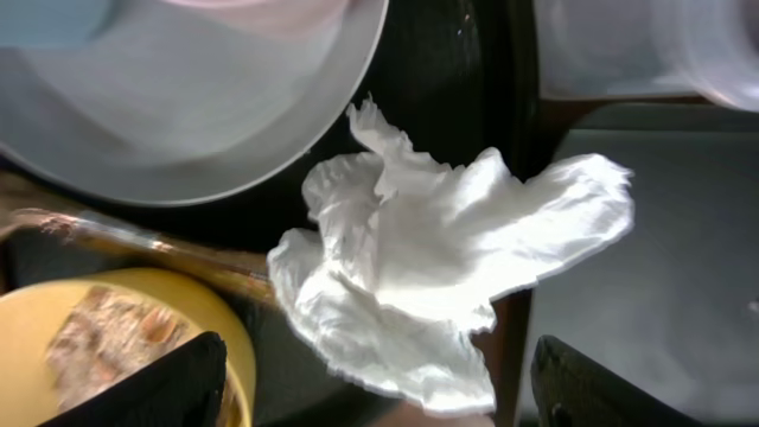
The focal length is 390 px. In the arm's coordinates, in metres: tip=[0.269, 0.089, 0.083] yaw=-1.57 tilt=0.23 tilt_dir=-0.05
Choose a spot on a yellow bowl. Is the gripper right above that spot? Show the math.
Yellow bowl: pixel (36, 307)
Where the gripper would land: (374, 297)
Error right in the picture ≈ -0.137 m
Error up in the picture ≈ -0.018 m
Picture right, in the arm's axes = (cos(yaw), sin(yaw)) = (cos(-1.57), sin(-1.57)) = (0.001, -1.000)
Picture up, in the arm's axes = (-sin(yaw), cos(yaw)) = (1.000, 0.001)
Move = error right · picture right + error up · picture up = -0.137 · (0.001, -1.000) + (-0.018) · (1.000, 0.001) = (-0.018, 0.137) m
New position = tip + move = (0.269, 0.089) + (-0.018, 0.137) = (0.251, 0.226) m
Distance to move = √((-0.018)² + 0.137²) = 0.138 m
Lined up (within 0.02 m)? 0.138 ≥ 0.02, so no
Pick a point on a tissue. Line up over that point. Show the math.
Tissue: pixel (441, 236)
Where the gripper would land: (374, 297)
Error right in the picture ≈ 0.022 m
Error up in the picture ≈ 0.021 m
Picture right, in the arm's axes = (cos(yaw), sin(yaw)) = (cos(-1.57), sin(-1.57)) = (0.001, -1.000)
Picture up, in the arm's axes = (-sin(yaw), cos(yaw)) = (1.000, 0.001)
Move = error right · picture right + error up · picture up = 0.022 · (0.001, -1.000) + 0.021 · (1.000, 0.001) = (0.021, -0.022) m
New position = tip + move = (0.269, 0.089) + (0.021, -0.022) = (0.290, 0.067) m
Distance to move = √(0.021² + (-0.022)²) = 0.030 m
Lined up to begin with (within 0.02 m)? 0.030 ≥ 0.02, so no
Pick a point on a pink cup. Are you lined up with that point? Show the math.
Pink cup: pixel (286, 18)
Where the gripper would land: (374, 297)
Error right in the picture ≈ -0.038 m
Error up in the picture ≈ 0.101 m
Picture right, in the arm's axes = (cos(yaw), sin(yaw)) = (cos(-1.57), sin(-1.57)) = (0.001, -1.000)
Picture up, in the arm's axes = (-sin(yaw), cos(yaw)) = (1.000, 0.001)
Move = error right · picture right + error up · picture up = -0.038 · (0.001, -1.000) + 0.101 · (1.000, 0.001) = (0.101, 0.038) m
New position = tip + move = (0.269, 0.089) + (0.101, 0.038) = (0.370, 0.127) m
Distance to move = √(0.101² + 0.038²) = 0.108 m
Lined up (within 0.02 m)? 0.108 ≥ 0.02, so no
